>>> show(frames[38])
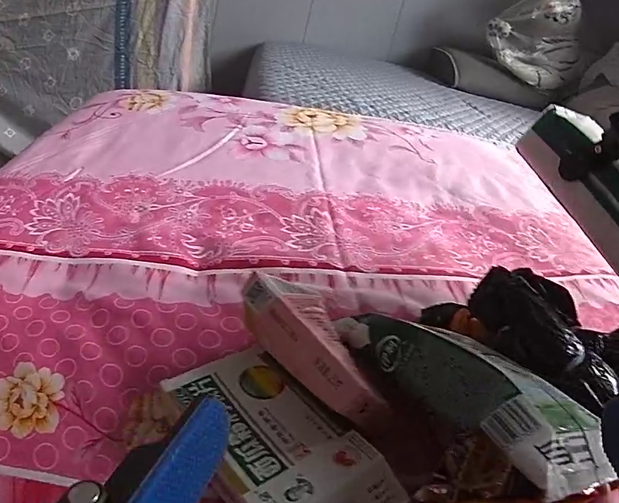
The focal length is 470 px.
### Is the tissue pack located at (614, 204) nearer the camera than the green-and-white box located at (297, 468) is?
No

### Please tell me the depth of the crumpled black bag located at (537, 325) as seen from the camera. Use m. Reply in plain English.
As far as I can tell, the crumpled black bag located at (537, 325) is 0.221 m from the camera.

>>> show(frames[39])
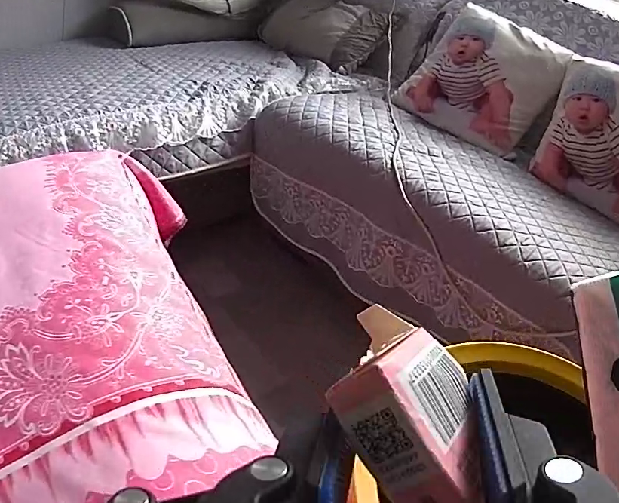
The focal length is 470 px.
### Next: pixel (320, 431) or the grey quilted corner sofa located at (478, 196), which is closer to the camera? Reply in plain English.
In the comparison between pixel (320, 431) and the grey quilted corner sofa located at (478, 196), the closer to the camera is pixel (320, 431).

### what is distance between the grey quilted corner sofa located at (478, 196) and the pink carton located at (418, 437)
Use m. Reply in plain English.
Measured point to point, the grey quilted corner sofa located at (478, 196) and the pink carton located at (418, 437) are 0.822 m apart.

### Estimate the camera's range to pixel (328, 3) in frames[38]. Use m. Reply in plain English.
The scene depth at pixel (328, 3) in frames[38] is 1.799 m.

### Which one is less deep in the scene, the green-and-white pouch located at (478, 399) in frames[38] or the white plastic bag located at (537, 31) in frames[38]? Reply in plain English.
Between the green-and-white pouch located at (478, 399) in frames[38] and the white plastic bag located at (537, 31) in frames[38], the one that comes first in depth is the green-and-white pouch.

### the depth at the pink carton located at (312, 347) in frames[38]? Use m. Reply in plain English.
The depth of the pink carton located at (312, 347) in frames[38] is 0.207 m.

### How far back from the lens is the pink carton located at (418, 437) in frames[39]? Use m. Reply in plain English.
The pink carton located at (418, 437) in frames[39] sits 0.090 m from the camera.

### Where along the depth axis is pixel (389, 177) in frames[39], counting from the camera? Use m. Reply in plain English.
Pixel (389, 177) in frames[39] has a depth from the camera of 0.868 m.

